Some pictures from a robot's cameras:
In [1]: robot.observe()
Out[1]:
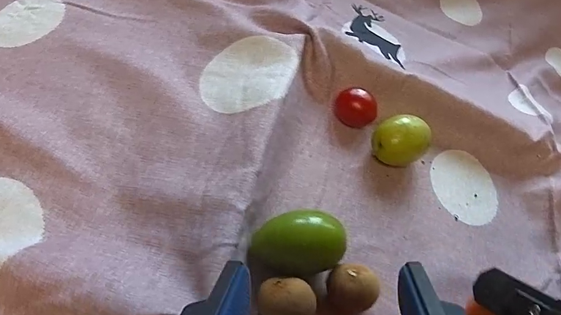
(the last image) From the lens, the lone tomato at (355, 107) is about 10.1 in away.
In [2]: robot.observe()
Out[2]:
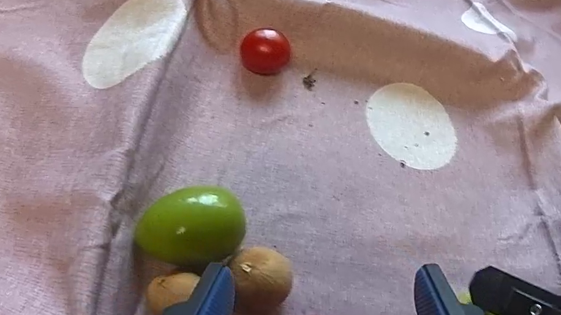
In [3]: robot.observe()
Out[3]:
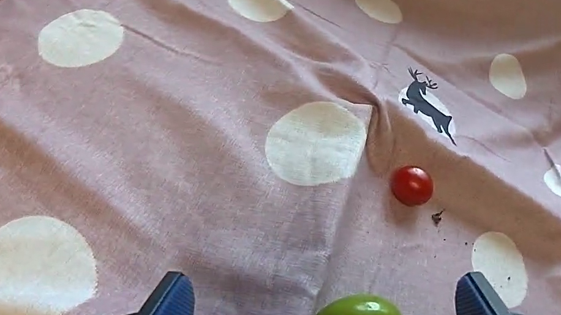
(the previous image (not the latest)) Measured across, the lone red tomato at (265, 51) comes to 1.2 in.
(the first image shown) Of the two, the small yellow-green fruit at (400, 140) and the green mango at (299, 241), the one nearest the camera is the green mango.
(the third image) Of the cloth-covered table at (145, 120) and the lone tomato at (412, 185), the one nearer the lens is the cloth-covered table.
